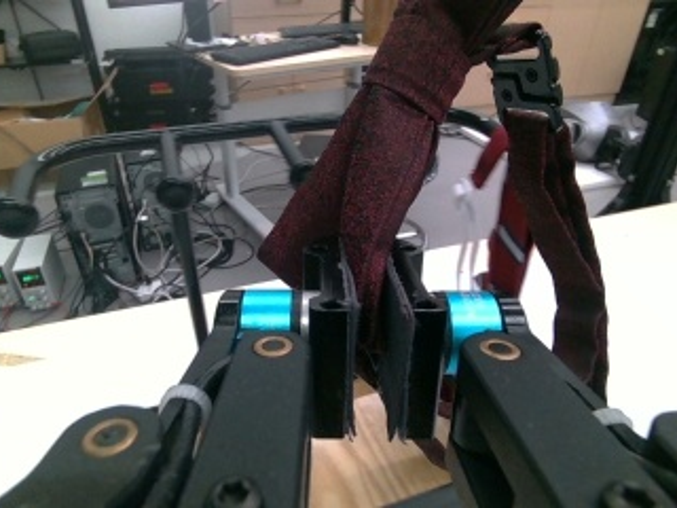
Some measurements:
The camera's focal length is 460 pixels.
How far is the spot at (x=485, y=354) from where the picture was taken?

72 mm

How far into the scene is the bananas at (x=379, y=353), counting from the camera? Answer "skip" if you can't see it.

skip

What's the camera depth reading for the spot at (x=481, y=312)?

84 mm

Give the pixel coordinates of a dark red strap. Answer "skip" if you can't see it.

(x=364, y=180)

